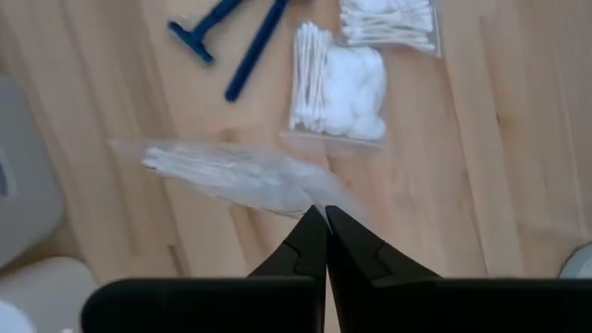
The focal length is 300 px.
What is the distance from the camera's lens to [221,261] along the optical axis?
246 millimetres

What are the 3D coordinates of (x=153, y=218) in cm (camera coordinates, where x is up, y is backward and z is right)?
(-3.8, -23.4, -11.4)

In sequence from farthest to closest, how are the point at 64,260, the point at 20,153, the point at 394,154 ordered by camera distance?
the point at 394,154, the point at 64,260, the point at 20,153

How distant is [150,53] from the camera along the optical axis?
0.227m

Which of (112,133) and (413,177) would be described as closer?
(112,133)

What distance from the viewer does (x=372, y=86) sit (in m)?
0.244

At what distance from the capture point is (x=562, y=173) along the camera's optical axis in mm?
283

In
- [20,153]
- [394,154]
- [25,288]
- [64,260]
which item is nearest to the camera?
[25,288]

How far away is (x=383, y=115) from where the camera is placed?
0.266 meters

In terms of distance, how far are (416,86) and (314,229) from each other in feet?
0.776

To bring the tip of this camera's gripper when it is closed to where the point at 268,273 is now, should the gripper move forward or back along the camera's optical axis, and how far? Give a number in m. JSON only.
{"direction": "back", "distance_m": 0.049}

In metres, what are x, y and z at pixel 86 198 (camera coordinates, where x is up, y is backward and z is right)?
(-0.021, -0.223, -0.160)

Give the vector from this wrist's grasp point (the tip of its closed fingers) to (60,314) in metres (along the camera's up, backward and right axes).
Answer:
(-0.057, -0.047, -0.136)

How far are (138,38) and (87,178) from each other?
4.41 inches

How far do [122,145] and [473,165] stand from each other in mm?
300

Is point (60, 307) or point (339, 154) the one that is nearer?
point (60, 307)

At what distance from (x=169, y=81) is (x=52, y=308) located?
6.40 inches

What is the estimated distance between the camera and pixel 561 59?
0.958 feet

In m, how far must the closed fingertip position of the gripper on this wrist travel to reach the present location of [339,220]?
0.020

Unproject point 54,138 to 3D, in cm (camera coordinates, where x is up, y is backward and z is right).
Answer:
(2.3, -21.6, -17.9)

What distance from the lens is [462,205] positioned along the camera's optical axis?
0.271 metres

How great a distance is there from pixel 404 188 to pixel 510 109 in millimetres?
130

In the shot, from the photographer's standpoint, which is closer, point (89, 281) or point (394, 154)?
point (89, 281)

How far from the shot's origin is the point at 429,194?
0.271 meters

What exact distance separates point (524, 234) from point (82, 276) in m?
0.364

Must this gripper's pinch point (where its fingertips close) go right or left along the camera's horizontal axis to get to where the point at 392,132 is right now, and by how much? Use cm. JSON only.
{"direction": "right", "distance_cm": 7.4}

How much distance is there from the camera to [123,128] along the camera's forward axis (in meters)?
0.226
